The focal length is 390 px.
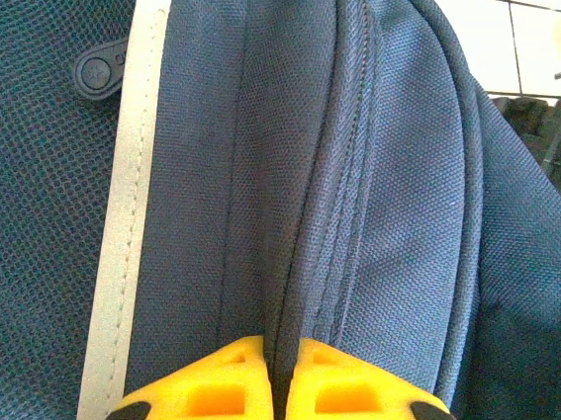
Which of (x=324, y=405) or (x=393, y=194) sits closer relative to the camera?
(x=324, y=405)

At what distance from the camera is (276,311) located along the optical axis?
3.27 inches

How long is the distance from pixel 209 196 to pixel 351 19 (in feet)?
0.181

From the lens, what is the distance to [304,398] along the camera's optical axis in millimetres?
65

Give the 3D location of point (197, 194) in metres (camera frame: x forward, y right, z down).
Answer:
(0.105, -0.022, -0.004)

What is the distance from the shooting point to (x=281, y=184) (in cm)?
8.7

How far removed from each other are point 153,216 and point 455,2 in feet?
1.316

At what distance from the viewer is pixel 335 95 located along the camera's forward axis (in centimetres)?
8.5

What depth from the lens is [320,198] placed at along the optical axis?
8.3 centimetres

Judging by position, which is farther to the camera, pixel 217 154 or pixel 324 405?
pixel 217 154

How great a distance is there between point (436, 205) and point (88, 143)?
102 millimetres

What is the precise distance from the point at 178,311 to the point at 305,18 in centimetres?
7.9

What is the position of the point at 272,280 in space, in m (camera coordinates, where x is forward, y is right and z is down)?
(0.086, -0.002, 0.015)

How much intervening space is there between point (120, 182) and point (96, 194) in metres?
0.015

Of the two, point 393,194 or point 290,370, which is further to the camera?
point 393,194

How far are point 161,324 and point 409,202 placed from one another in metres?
0.073

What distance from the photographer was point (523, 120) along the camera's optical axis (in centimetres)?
25.1

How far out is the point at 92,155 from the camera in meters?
0.115

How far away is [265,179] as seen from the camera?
9.3cm

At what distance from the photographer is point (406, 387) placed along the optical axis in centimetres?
6.8

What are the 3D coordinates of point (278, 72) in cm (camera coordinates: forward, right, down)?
(9.4, -0.1, -3.3)
